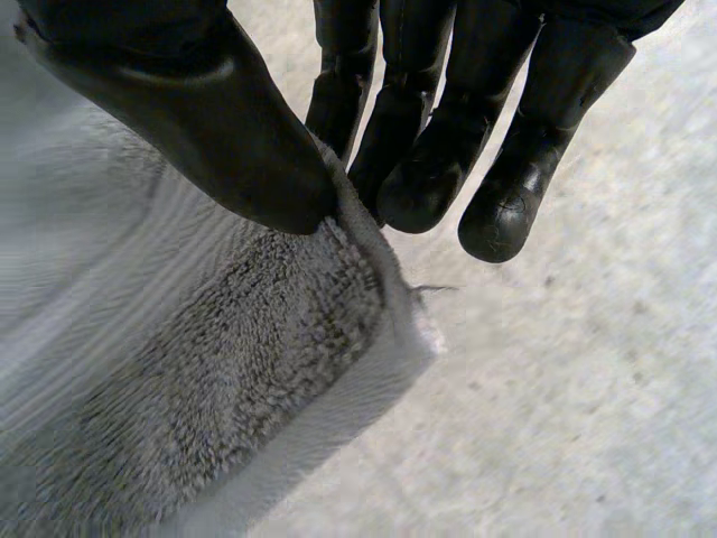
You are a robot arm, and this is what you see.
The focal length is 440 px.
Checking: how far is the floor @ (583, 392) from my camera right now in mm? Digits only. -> 504
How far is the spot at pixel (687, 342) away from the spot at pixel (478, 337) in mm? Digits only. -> 238
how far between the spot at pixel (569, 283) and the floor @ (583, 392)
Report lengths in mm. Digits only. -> 127
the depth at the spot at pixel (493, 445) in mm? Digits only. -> 503
